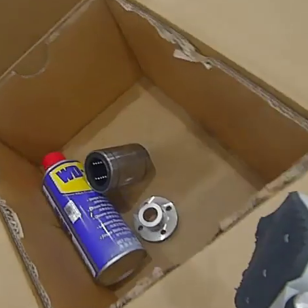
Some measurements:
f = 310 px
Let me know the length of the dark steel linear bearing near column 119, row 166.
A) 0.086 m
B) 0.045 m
A
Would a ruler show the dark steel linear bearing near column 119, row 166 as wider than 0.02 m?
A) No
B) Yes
B
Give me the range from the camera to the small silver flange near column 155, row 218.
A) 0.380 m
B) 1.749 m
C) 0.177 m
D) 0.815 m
A
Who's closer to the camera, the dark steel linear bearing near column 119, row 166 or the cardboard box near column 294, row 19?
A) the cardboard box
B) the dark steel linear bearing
A
